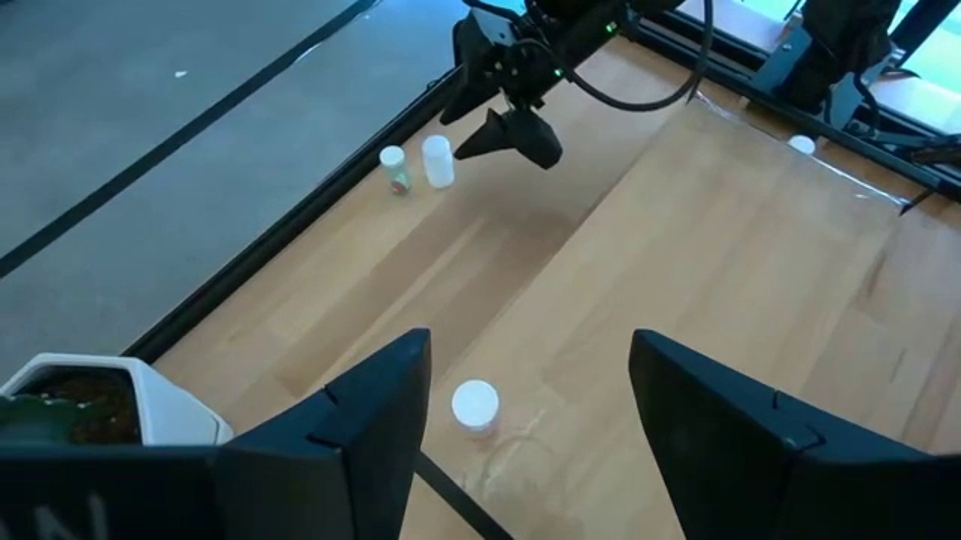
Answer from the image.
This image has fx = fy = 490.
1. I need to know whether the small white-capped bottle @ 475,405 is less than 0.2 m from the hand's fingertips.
Yes.
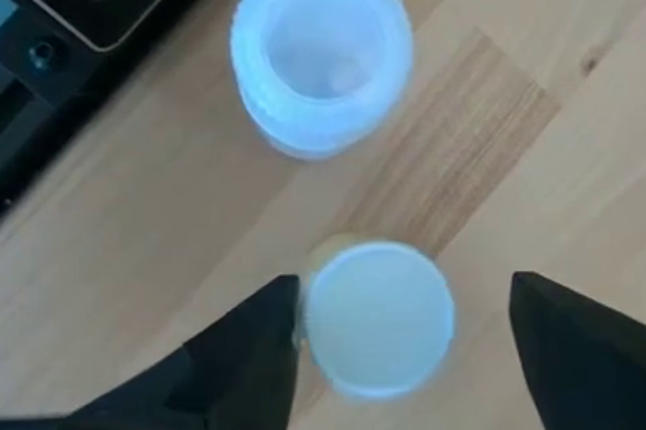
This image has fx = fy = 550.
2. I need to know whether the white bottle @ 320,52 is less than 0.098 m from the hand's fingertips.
Yes.
